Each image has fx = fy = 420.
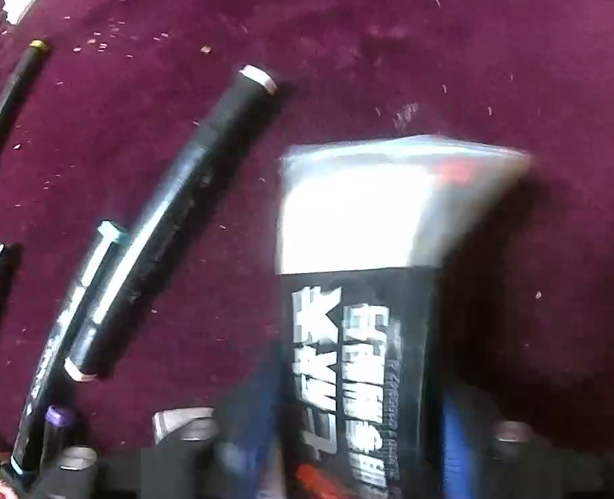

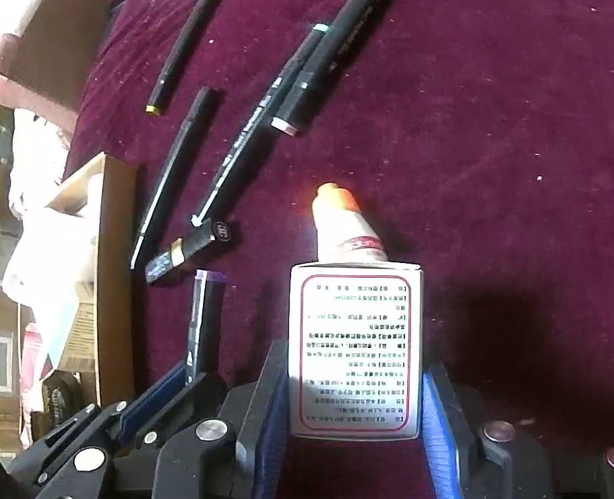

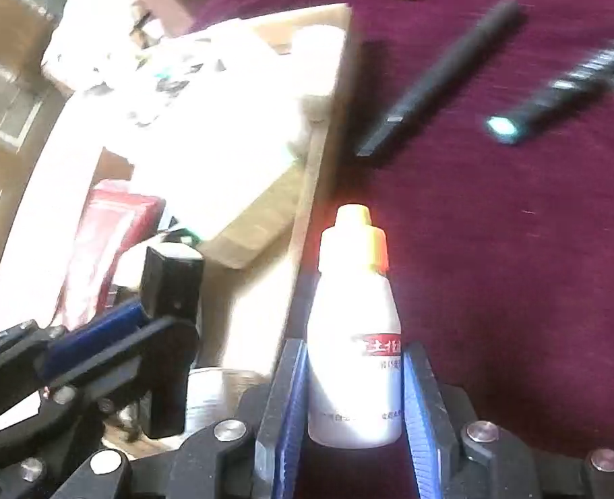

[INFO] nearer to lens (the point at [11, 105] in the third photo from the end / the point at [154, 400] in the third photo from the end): the point at [154, 400] in the third photo from the end
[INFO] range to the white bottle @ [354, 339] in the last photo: 104 mm
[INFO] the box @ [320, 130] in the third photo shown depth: 216 mm
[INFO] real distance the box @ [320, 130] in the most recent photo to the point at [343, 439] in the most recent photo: 162 mm
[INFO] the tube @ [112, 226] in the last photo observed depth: 273 mm
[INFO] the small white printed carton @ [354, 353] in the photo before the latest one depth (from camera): 93 mm
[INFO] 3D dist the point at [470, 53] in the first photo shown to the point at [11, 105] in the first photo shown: 289 mm
